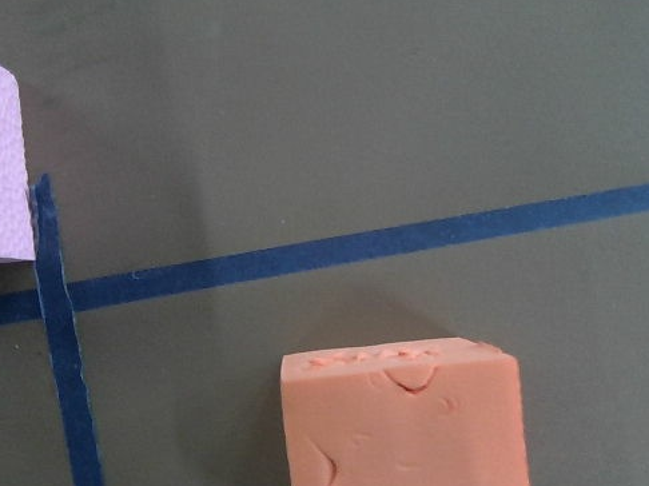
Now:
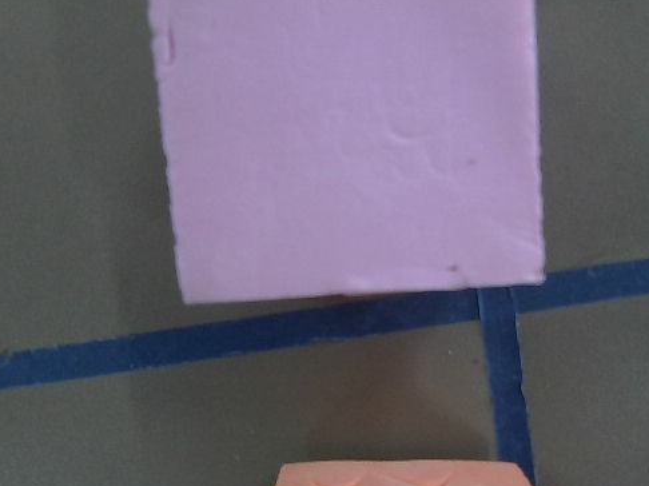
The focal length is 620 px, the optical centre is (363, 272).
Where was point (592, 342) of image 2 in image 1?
[139, 334]
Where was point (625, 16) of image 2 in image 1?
[148, 79]
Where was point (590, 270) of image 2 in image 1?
[134, 274]
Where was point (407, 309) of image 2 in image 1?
out of view
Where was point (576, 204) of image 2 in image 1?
[118, 222]
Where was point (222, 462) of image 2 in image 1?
out of view
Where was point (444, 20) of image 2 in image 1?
out of view
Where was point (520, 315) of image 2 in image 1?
[76, 313]
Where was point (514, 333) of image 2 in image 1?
[72, 328]
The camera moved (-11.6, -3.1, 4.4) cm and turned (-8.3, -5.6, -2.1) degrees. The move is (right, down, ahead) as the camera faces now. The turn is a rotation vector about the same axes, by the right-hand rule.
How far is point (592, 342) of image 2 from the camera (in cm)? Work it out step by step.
Same point in image 1: (139, 334)
Lens distortion: small
Without the rotation = (139, 334) rotated by (8.3, 5.6, 2.1) degrees = (206, 237)
Parallax in x = 206 - 592 = -386 px
Pixels from centre = 206 - 363 = -157 px
Depth = (focal length · move right - pixels from centre · move ahead) / parallax = (620 · (-11.6) - (-157) · 4.4) / (-386) = (-7192 - (-690.8)) / (-386) = -6501.2 / (-386) = 16.8 cm
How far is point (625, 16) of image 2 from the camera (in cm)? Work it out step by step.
Same point in image 1: (148, 79)
Lens distortion: small
Without the rotation = (148, 79) rotated by (8.3, 5.6, 2.1) degrees = (213, -25)
Parallax in x = 213 - 625 = -412 px
Pixels from centre = 213 - 363 = -150 px
Depth = (focal length · move right - pixels from centre · move ahead) / parallax = (620 · (-11.6) - (-150) · 4.4) / (-412) = (-7192 - (-660)) / (-412) = -6532 / (-412) = 15.9 cm
